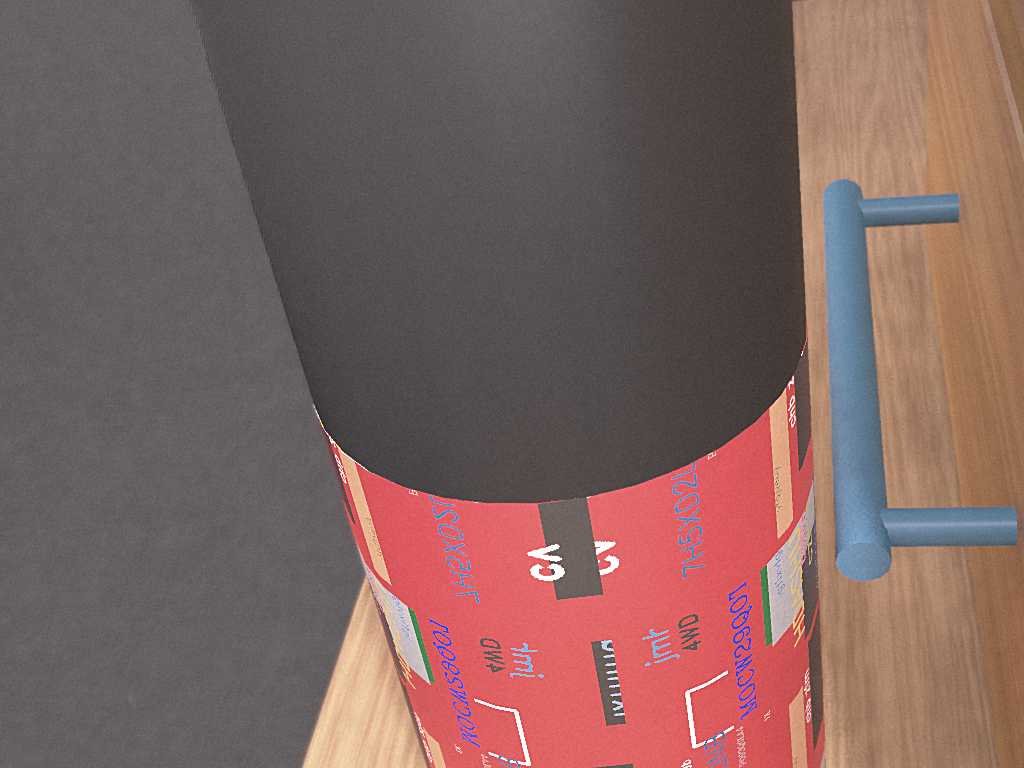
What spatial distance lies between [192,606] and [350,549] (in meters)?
0.196

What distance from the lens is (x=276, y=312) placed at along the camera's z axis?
215.0 cm

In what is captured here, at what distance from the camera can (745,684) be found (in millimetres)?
253

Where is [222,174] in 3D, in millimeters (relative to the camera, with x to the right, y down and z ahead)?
(-524, -380, 2554)

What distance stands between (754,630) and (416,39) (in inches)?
4.97

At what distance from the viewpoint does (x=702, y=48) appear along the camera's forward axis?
18.2 centimetres

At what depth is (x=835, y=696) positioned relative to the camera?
37.0cm

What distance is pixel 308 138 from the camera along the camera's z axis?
0.187 m

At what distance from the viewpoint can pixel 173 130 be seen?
274.1 centimetres

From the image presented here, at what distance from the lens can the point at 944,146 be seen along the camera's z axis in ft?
1.364

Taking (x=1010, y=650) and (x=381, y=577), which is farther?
(x=1010, y=650)

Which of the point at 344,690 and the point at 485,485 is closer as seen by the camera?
the point at 485,485

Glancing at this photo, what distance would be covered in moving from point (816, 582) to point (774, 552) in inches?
1.27

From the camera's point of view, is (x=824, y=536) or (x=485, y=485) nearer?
(x=485, y=485)

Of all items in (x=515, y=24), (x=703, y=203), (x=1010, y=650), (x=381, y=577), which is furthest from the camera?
(x=1010, y=650)

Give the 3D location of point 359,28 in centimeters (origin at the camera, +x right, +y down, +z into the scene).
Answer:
(-1.9, -4.3, 17.3)

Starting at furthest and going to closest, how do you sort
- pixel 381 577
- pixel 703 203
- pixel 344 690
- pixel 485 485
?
pixel 344 690 > pixel 381 577 > pixel 485 485 > pixel 703 203

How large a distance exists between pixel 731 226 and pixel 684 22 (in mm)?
33

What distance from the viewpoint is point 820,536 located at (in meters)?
0.418

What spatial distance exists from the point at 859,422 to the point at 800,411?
0.253ft

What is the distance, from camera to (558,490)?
21.4cm

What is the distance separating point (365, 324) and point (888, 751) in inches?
8.45

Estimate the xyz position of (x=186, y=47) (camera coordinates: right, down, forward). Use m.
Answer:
(-0.710, -0.734, 3.076)
